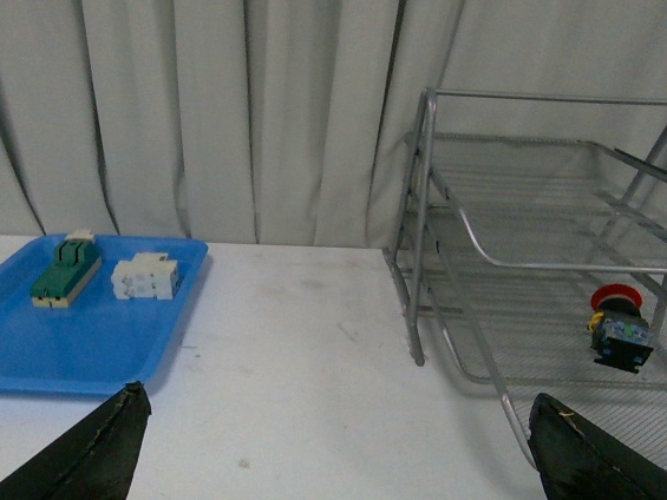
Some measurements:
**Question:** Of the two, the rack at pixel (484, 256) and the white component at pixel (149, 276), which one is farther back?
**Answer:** The white component is further.

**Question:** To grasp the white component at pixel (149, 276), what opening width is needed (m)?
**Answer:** About 0.084 metres across.

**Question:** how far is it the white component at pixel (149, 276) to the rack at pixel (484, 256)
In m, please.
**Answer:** I'd say 0.397 metres.

